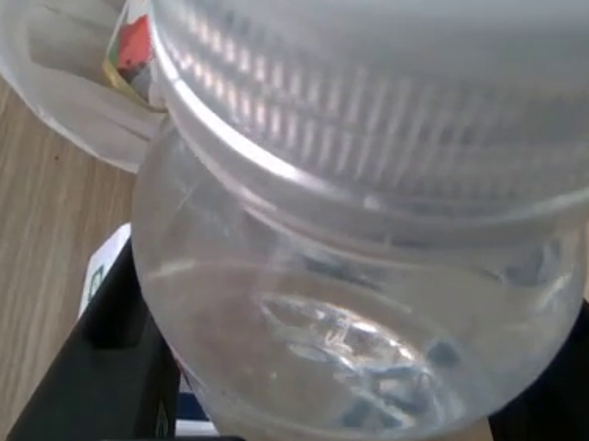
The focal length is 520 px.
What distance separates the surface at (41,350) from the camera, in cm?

24.0 centimeters

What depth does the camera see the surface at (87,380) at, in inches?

2.9 inches

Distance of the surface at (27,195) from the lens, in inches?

10.7 inches

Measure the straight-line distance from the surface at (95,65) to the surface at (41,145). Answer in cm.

6.8 centimeters

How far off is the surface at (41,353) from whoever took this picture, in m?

0.240 meters

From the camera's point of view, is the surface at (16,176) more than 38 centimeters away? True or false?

False

